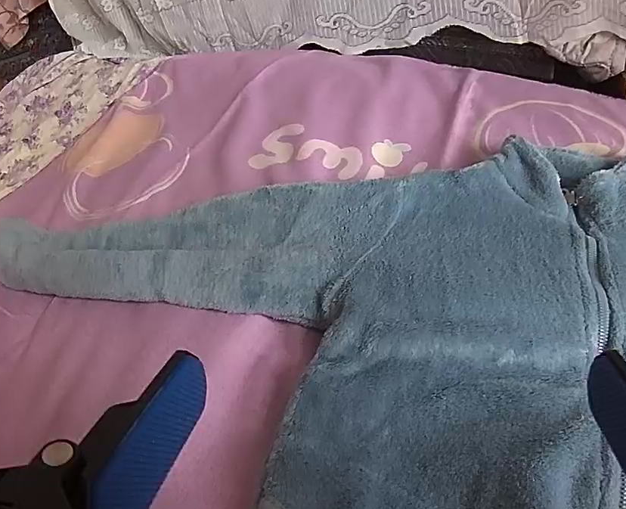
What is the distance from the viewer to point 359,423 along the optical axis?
0.734ft

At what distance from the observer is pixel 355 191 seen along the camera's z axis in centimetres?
36.8

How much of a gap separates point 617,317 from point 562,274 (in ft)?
0.159

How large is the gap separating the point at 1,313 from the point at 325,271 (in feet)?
0.896

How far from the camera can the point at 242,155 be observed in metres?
0.453

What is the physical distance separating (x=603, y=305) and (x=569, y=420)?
8.7 centimetres

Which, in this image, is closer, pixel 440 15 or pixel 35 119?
pixel 440 15

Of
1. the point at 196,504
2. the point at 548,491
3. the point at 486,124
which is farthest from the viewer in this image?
the point at 486,124

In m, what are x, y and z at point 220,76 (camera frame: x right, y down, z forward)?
(-0.139, -0.248, 0.622)

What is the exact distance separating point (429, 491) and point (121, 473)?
0.520ft

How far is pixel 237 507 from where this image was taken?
207 mm

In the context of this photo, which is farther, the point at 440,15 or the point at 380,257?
the point at 440,15

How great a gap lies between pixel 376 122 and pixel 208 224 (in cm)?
21.6

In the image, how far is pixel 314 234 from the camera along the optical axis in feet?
1.079

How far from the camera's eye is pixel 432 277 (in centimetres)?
28.0

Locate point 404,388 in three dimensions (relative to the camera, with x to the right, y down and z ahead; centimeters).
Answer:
(4.6, 7.1, 23.4)

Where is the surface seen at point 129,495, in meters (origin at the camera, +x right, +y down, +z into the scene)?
(-0.037, 0.046, 0.077)

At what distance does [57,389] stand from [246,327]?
13.4 centimetres

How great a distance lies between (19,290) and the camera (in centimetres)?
33.9

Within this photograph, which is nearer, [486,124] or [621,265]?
[621,265]

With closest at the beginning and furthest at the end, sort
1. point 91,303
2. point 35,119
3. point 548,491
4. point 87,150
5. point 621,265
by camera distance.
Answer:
point 548,491
point 621,265
point 91,303
point 87,150
point 35,119

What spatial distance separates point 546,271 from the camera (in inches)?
10.92

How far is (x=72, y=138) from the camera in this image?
1.958 ft
